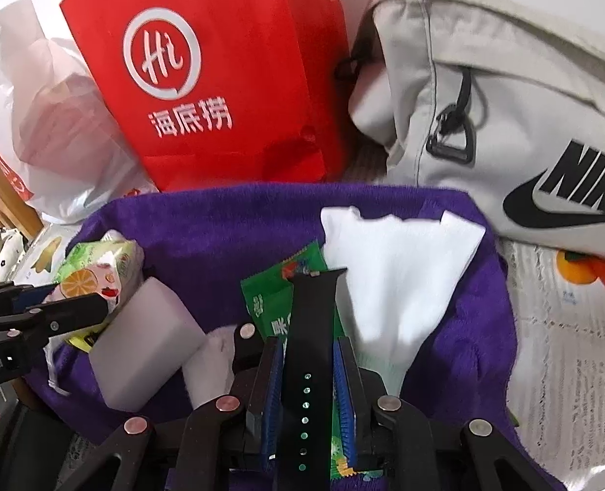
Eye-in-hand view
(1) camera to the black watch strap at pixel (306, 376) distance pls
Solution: 0.11 m
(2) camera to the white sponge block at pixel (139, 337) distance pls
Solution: 0.16 m
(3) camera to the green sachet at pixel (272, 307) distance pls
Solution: 0.17 m
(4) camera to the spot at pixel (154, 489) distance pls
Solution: 0.05 m
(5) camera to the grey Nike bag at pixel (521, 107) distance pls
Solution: 0.13 m
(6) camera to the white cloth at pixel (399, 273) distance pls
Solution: 0.14 m
